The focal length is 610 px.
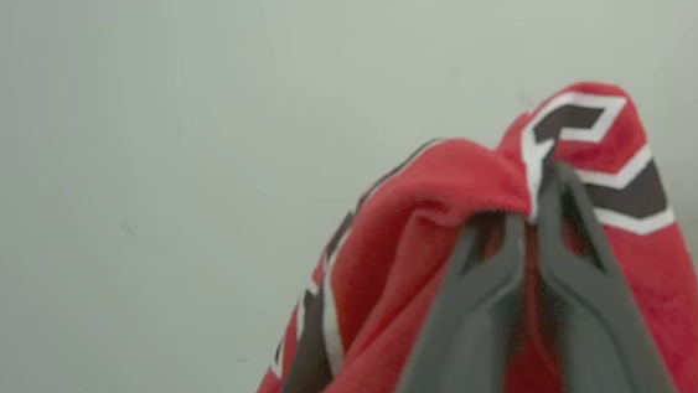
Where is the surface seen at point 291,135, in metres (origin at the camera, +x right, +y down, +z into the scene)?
(-0.052, -0.060, 0.618)

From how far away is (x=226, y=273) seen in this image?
0.656 meters

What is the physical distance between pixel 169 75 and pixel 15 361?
0.284 metres

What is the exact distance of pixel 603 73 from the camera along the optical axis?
2.304ft

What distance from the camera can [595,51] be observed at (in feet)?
2.307

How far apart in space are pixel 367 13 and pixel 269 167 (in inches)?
7.01

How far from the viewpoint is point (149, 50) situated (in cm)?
54.5

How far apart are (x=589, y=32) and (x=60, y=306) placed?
61.5 cm

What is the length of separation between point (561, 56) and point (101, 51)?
0.475 m

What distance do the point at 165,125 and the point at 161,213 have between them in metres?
0.083

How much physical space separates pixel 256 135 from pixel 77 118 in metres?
0.141

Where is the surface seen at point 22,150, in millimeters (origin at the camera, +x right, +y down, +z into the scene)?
(-249, -38, 548)

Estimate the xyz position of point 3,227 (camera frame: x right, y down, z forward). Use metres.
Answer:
(-0.269, 0.022, 0.567)

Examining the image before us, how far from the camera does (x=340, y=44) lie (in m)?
0.597

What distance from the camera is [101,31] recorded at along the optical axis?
528 mm

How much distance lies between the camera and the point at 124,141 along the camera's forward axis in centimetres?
57.0

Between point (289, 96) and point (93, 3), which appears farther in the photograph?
point (289, 96)

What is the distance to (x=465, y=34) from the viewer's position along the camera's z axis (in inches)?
25.05

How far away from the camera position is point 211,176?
0.609 meters

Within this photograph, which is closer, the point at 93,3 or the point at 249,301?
the point at 93,3
